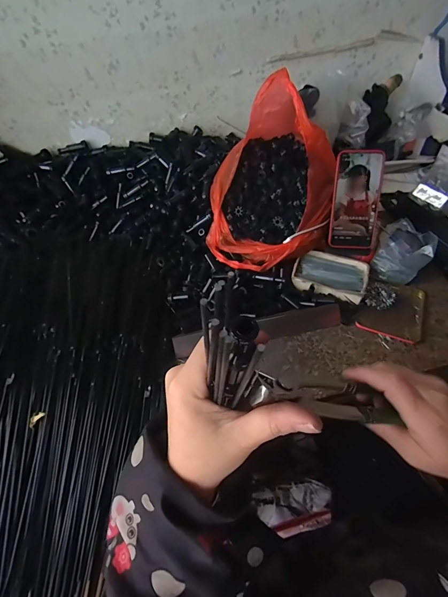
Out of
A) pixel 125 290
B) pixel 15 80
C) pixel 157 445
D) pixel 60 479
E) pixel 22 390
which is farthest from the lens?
pixel 15 80

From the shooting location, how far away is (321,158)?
1.891 ft

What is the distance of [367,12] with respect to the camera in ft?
2.230

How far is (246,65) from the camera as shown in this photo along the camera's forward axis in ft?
2.296

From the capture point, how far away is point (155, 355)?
50.4 cm

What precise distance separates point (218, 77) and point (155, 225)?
0.375 meters

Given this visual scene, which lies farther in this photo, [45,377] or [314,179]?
[314,179]

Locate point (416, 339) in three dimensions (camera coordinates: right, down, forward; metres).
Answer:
(0.314, 0.067, 0.516)

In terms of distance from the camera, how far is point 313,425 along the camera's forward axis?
0.172 m

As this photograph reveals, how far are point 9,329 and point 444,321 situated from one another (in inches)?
27.91

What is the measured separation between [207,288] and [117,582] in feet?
1.359

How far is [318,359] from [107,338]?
34.0 cm

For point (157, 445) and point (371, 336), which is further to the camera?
point (371, 336)

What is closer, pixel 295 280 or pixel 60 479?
pixel 60 479

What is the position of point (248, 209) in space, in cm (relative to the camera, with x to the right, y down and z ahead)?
(4.6, -16.8, 59.1)

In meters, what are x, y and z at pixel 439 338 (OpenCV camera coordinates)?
(0.353, 0.066, 0.517)

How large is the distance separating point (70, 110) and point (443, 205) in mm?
851

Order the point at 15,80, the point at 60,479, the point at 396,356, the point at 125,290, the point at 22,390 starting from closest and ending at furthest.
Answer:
1. the point at 60,479
2. the point at 22,390
3. the point at 396,356
4. the point at 125,290
5. the point at 15,80

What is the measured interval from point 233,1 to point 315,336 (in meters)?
0.658

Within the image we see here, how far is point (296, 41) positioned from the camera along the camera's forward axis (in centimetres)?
68.8

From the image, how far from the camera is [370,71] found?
30.51 inches

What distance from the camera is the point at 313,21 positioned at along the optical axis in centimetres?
67.1

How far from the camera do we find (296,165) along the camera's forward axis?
1.971 feet
